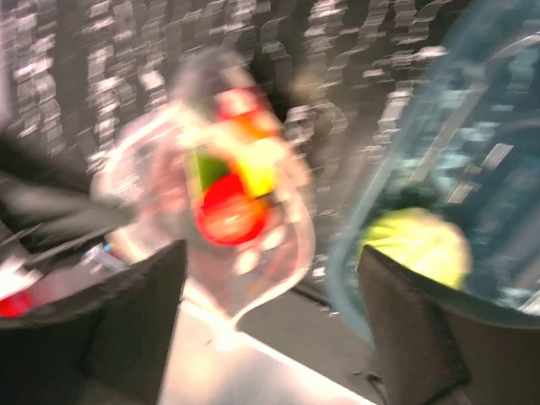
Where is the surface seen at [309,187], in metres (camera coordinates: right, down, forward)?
(0.044, -0.023, 0.411)

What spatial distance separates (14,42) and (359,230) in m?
0.614

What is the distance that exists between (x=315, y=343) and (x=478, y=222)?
10.97 inches

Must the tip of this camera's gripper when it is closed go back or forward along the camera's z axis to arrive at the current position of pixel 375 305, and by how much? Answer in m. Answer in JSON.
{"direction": "back", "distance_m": 0.027}

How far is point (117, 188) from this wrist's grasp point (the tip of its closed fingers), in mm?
156

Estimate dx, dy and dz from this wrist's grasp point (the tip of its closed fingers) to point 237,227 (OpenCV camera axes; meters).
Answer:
(-0.036, 0.003, 0.198)

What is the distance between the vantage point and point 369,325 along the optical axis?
129 millimetres

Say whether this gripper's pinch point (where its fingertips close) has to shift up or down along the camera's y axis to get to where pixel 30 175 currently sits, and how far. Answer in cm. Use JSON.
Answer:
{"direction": "up", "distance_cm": 3.9}

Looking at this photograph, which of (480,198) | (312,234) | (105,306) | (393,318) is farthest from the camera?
(312,234)

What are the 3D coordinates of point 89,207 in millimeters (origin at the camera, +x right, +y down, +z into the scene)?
(-130, 1, 232)

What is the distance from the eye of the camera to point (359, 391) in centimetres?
48.1

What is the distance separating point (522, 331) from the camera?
0.164 feet

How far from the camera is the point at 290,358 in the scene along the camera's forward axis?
51.2 cm

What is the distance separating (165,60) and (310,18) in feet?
0.658

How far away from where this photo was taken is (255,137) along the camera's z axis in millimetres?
315

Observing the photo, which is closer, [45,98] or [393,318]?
[393,318]

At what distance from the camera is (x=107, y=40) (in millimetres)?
458

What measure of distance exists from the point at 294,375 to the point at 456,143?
16.22 inches

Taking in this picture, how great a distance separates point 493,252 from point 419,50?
22.5 cm

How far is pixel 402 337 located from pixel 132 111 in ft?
1.606

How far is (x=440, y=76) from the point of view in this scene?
12.54 inches

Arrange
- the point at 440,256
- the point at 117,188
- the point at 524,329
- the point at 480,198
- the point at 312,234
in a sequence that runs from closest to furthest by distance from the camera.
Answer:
the point at 524,329 → the point at 117,188 → the point at 440,256 → the point at 480,198 → the point at 312,234

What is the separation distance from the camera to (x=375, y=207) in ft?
1.269

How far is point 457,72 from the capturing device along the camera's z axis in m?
0.312

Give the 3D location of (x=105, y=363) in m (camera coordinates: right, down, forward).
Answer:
(-0.040, 0.038, 0.078)

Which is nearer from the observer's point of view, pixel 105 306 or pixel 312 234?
pixel 105 306

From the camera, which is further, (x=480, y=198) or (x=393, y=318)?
(x=480, y=198)
